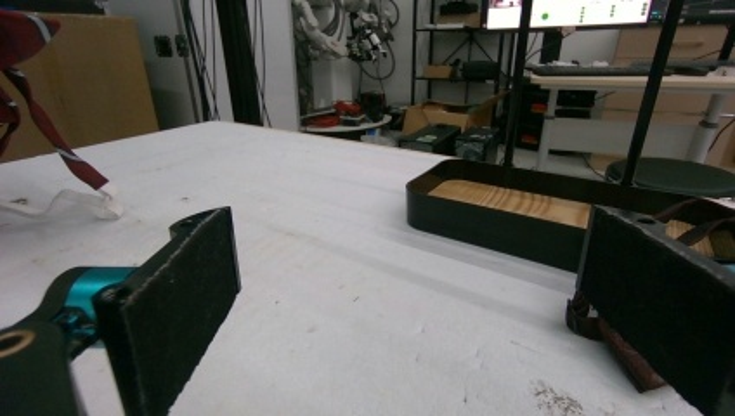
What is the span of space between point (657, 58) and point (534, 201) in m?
0.125

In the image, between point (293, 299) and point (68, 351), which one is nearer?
point (68, 351)

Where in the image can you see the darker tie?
[607, 338]

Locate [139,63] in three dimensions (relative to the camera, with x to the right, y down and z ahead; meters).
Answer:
(-1.078, -0.679, 1.764)

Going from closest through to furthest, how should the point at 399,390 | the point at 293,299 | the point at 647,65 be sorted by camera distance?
the point at 399,390
the point at 293,299
the point at 647,65

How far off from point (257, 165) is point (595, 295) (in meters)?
0.403

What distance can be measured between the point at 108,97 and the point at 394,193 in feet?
6.086

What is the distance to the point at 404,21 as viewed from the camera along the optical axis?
10.605ft

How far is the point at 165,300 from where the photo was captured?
0.061 m

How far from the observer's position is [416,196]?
0.277m

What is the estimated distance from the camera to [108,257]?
0.259 metres

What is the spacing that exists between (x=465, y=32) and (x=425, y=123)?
815mm

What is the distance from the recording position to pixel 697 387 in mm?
63

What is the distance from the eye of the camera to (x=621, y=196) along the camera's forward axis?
288 millimetres

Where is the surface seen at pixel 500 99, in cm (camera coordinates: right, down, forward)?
(92.4, -75.2, 262.9)

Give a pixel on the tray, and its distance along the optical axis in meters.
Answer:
(484, 227), 0.255 meters

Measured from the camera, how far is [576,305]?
182 mm

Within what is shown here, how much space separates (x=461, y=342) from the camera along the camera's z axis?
182 mm

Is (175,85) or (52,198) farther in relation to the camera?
(175,85)
